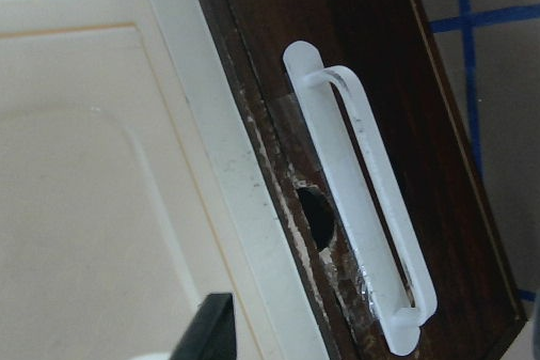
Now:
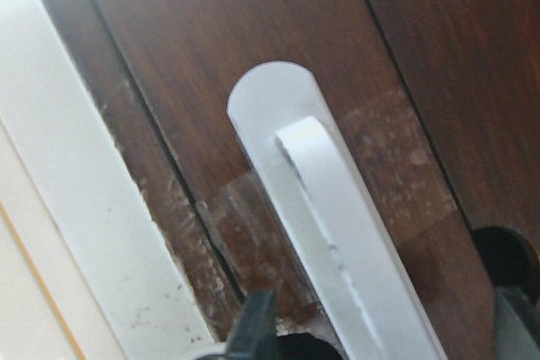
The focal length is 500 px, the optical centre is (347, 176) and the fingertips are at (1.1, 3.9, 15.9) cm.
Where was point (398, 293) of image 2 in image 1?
[382, 147]
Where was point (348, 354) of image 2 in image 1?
[335, 200]
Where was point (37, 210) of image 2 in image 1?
[177, 88]
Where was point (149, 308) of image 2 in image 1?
[234, 160]
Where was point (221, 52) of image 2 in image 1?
[278, 30]
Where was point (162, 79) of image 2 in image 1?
[252, 34]
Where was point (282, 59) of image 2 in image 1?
[305, 40]
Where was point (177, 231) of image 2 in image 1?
[258, 115]
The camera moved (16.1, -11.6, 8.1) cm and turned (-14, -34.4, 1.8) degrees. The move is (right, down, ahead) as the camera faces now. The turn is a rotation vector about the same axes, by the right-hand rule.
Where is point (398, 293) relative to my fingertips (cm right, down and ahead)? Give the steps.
Same point in image 1: (382, 147)
Lens distortion: small
With the camera's turn undone = (382, 147) rotated by (14, 34.4, -1.8) degrees = (755, -19)
Parallax in x = 755 - 398 = 357 px
Pixels from centre = 755 - 347 = 408 px
Depth = (focal length × move right - pixels from centre × move ahead) / parallax = (500 × 16.1 - 408 × 8.1) / 357 = (8050 - 3304.8) / 357 = 4745.2 / 357 = 13.3 cm
Right of the camera = (x - centre x) × depth / focal length = (398 - 347) × 13.3 / 500 = 1.4 cm
Down from the camera = (y - centre y) × depth / focal length = (293 - 176) × 13.3 / 500 = 3.1 cm
Offset = (right, down, depth) - fingertips = (1.4, 3.1, 13.3) - (1.1, 3.9, 15.9) = (0.3, -0.8, -2.6) cm
Would the fingertips close on that exact spot? maybe
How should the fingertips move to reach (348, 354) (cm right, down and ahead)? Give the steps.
Same point in image 1: (335, 200)
Lens distortion: small
With the camera's turn undone = (335, 200) rotated by (14, 34.4, -1.8) degrees = (676, 60)
Parallax in x = 676 - 348 = 328 px
Pixels from centre = 676 - 347 = 329 px
Depth = (focal length × move right - pixels from centre × move ahead) / parallax = (500 × 16.1 - 329 × 8.1) / 328 = (8050 - 2664.9) / 328 = 5385.1 / 328 = 16.4 cm
Right of the camera = (x - centre x) × depth / focal length = (348 - 347) × 16.4 / 500 = 0.0 cm
Down from the camera = (y - centre y) × depth / focal length = (354 - 176) × 16.4 / 500 = 5.8 cm
Offset = (right, down, depth) - fingertips = (0.0, 5.8, 16.4) - (1.1, 3.9, 15.9) = (-1.1, 1.9, 0.5) cm
Would the fingertips close on that exact spot? no
